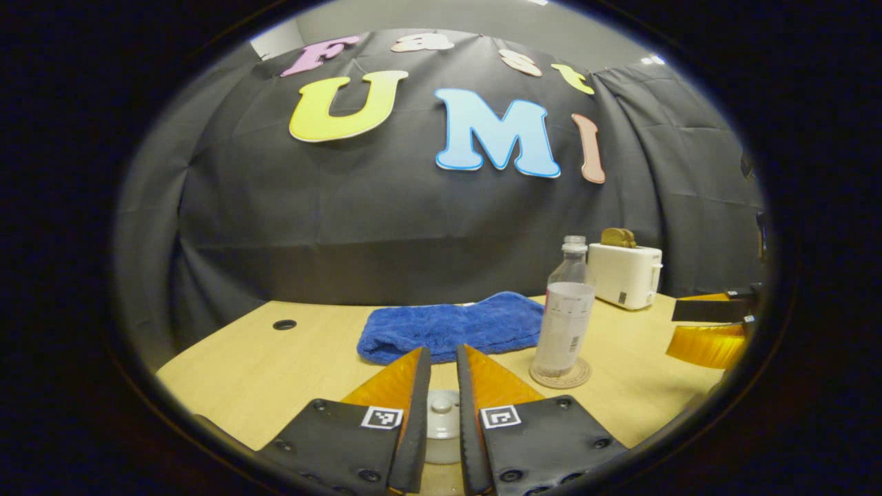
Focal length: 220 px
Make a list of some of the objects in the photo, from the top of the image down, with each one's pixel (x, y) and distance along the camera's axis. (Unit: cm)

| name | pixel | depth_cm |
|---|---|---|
| blue letter | [468, 113] | 51.3 |
| yellow letter | [311, 120] | 41.9 |
| clear plastic bottle | [570, 293] | 21.3 |
| blue towel | [504, 322] | 37.9 |
| round coaster | [580, 373] | 23.1 |

